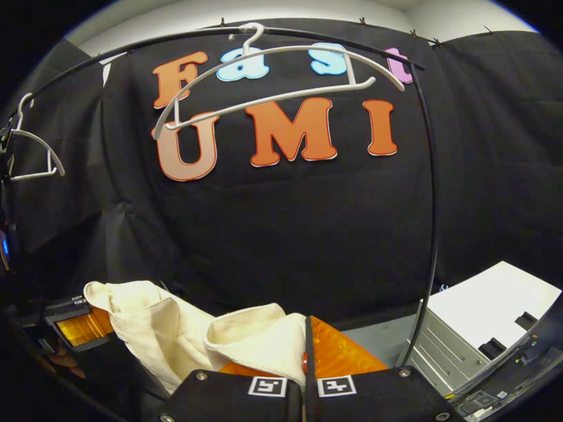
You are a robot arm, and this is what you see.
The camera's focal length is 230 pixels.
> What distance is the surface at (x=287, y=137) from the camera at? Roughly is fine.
Approx. 35 in.
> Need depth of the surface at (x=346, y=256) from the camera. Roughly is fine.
Approx. 38 in.
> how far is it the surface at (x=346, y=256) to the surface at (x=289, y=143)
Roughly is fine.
Approx. 24 in.
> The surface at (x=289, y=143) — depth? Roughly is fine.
Approx. 36 in.
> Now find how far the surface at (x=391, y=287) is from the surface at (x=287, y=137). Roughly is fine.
Approx. 39 in.
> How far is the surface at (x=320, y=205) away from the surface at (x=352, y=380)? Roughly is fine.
Approx. 35 in.
